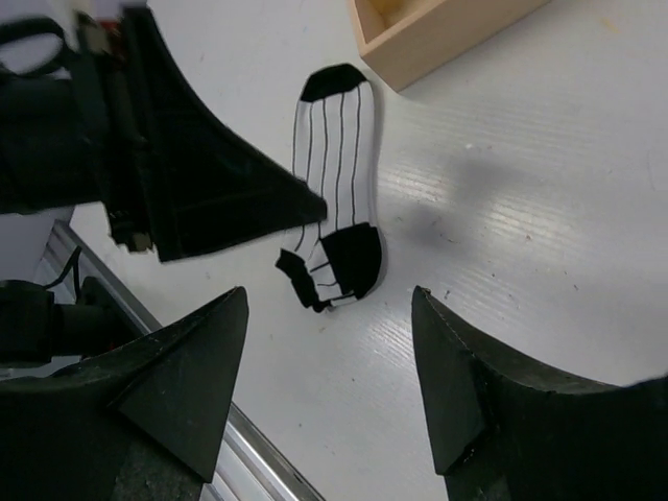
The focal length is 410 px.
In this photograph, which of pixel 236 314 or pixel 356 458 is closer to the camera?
pixel 236 314

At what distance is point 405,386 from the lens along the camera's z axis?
0.932 ft

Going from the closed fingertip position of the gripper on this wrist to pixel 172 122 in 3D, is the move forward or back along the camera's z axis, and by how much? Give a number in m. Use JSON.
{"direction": "forward", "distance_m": 0.020}

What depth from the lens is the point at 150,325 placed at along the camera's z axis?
478 mm

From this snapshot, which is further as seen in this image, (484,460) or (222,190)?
(222,190)

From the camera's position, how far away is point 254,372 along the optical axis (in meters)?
0.372

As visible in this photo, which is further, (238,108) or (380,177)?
(238,108)

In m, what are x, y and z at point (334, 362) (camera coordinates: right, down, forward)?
(-0.006, 0.090, 0.323)

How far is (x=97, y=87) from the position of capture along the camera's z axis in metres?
0.154

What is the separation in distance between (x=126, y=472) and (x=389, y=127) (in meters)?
0.301

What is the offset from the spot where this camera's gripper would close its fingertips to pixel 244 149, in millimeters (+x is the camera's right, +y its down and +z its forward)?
(-40, -64, 42)

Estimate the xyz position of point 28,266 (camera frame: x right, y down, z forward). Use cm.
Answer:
(-54.5, 3.2, 70.4)

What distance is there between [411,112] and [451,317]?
0.243m

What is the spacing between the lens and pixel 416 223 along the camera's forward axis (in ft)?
0.985

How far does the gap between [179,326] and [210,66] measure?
48.3 cm

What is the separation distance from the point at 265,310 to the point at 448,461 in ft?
0.980

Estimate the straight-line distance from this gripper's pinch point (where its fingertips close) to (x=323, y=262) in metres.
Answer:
0.194

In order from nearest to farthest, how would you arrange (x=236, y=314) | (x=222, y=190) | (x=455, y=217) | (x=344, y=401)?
(x=236, y=314) < (x=222, y=190) < (x=455, y=217) < (x=344, y=401)

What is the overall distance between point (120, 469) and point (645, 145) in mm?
275

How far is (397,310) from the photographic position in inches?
11.73

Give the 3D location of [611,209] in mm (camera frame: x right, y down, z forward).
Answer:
(152, -22, 229)

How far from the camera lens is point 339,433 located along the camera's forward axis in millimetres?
309

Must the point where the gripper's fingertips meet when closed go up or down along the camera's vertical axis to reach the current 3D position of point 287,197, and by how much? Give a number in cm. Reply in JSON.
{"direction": "up", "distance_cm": 4.4}

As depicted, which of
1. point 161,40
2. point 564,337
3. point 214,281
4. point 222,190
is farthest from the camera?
point 214,281

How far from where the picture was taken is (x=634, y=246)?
0.723ft

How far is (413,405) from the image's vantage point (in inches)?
10.96

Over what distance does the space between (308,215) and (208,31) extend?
1.401 feet
